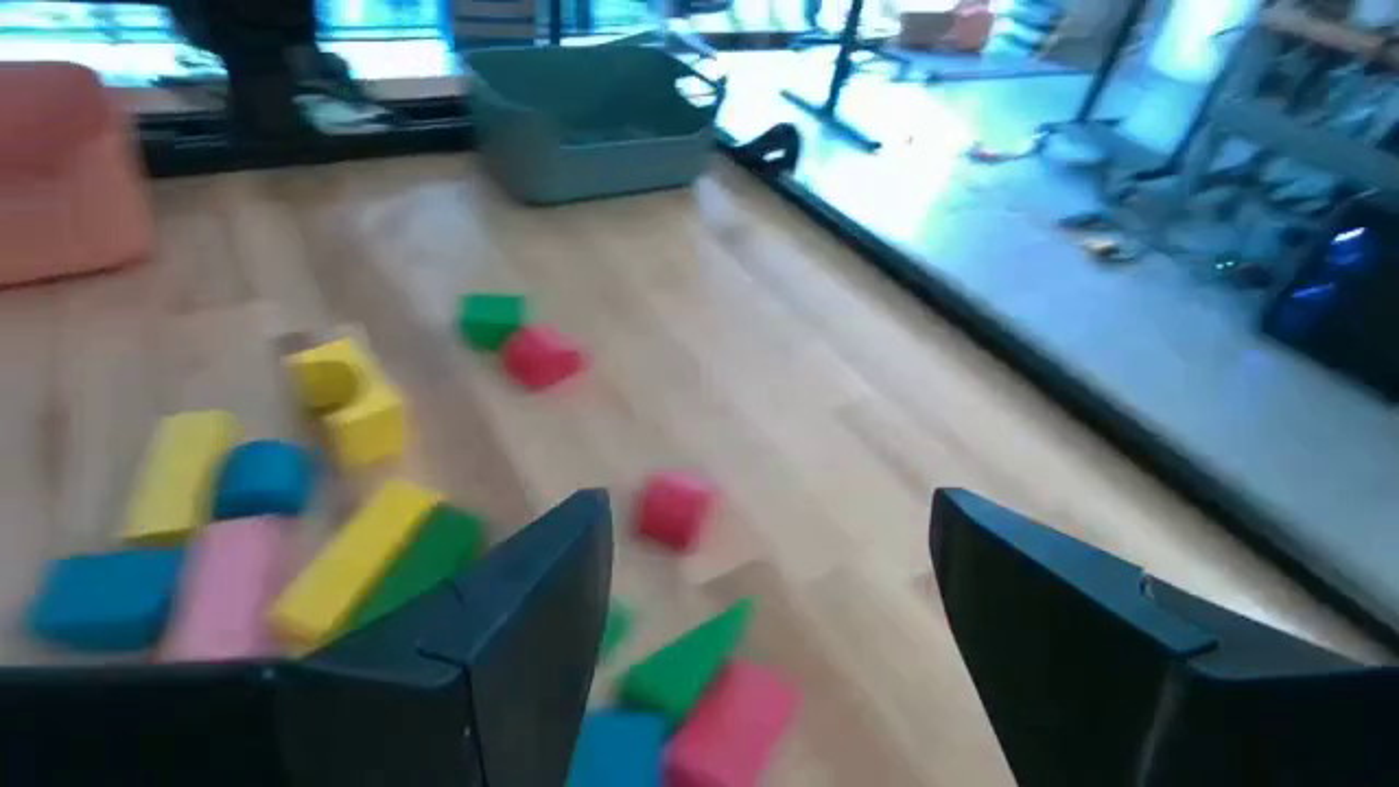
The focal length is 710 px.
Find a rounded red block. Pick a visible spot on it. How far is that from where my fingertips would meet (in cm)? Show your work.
Where the fingertips would meet: at (781, 515), depth ≈ 10.9 cm
Rounded red block: at (678, 492), depth ≈ 32.7 cm
Ahead = object depth - fingertip depth = 32.7 - 10.9 = 21.8 cm
Right of the fingertips ≈ -2.6 cm
Down from the fingertips ≈ 2.7 cm
Total distance = √(ahead² + right² + down²) = √(21.8² + (-2.6)² + 2.7²) = 22.1 cm
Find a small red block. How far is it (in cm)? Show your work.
Position in the image: (541, 357)
Edges: (507, 373), (568, 339)
Apparent size = √((568 - 507)² + (373 - 339)²) = 70 px
Actual size ≈ 3.9 cm
Depth = focal length · actual size / apparent size = 710 · 3.9 / 70 = 39.6 cm
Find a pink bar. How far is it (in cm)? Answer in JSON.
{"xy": [234, 571], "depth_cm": 27.1}
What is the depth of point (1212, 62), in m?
3.29
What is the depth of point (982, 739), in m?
0.28
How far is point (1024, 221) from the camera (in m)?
2.84
